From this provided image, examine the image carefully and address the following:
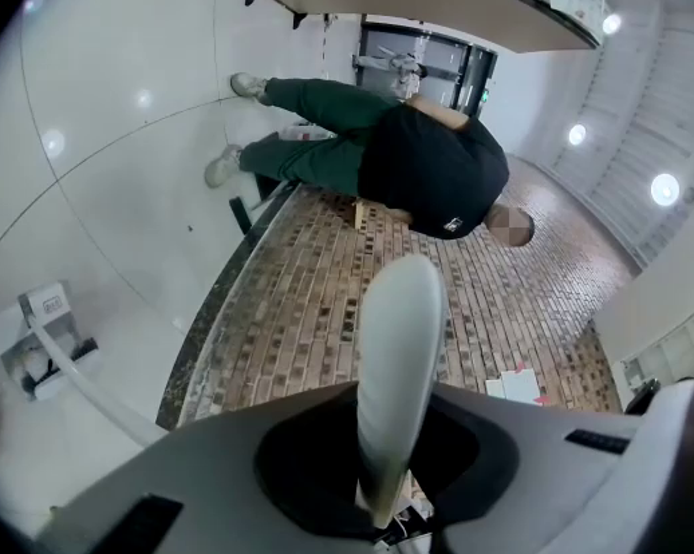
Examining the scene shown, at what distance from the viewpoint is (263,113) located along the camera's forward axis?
1063 mm

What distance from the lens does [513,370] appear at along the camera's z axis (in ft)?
2.234

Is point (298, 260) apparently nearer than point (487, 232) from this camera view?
Yes

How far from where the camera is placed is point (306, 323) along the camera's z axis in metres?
0.877

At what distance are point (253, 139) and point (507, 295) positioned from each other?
70.31 inches

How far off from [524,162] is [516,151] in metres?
0.478

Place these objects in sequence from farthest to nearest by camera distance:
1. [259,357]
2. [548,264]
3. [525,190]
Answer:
[525,190]
[548,264]
[259,357]

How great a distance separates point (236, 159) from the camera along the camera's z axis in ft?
3.192

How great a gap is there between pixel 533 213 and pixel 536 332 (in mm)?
1792

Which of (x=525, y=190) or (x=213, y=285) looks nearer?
(x=213, y=285)

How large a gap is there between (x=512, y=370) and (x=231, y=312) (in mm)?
1333

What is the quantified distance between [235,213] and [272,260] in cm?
34.9

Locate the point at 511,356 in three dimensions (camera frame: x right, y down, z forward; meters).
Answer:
(0.763, 0.385, 0.724)

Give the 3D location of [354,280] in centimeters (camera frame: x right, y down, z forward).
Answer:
(3.7, 1.7, 103.1)

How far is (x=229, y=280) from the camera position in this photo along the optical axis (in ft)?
3.297

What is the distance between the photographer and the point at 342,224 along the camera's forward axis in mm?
1339

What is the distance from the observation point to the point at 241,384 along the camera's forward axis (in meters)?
0.701

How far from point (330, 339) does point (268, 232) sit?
0.824 m

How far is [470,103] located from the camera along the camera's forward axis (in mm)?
3427

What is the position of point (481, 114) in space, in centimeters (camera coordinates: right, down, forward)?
(315.4, -412.8, 350.1)

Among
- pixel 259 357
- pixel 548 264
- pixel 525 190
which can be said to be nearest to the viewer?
pixel 259 357

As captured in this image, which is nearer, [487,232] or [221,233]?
[221,233]

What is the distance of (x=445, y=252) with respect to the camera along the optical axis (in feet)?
3.885
